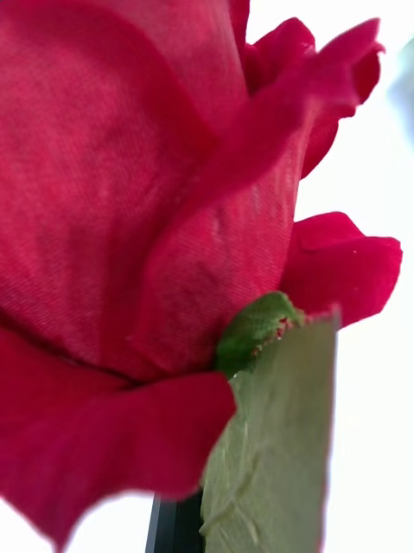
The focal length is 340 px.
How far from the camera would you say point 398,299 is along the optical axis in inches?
6.30

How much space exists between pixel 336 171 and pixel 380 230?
35 mm

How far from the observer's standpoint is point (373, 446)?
171 mm

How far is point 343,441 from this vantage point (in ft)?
0.547

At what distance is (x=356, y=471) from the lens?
17.1 centimetres

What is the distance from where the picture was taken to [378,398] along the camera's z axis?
16.7 centimetres

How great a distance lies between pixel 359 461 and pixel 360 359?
0.182 feet

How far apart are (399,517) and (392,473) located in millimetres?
29

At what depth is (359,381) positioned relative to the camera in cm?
16.3

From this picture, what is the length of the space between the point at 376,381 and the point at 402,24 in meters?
0.158

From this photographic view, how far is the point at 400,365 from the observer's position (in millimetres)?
167

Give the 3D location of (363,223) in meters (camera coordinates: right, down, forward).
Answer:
(0.069, -0.023, 0.150)

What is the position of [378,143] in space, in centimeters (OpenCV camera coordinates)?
(7.5, -5.8, 14.6)

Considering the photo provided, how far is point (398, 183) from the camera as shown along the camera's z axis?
0.497 feet

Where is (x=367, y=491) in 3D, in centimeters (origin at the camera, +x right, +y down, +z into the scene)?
(8.4, 11.3, 17.5)

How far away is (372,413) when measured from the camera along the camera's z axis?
168mm
